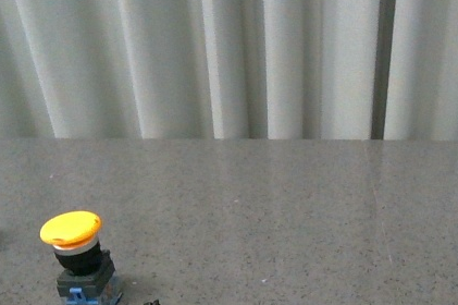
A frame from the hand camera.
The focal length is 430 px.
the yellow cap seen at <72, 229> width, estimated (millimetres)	38
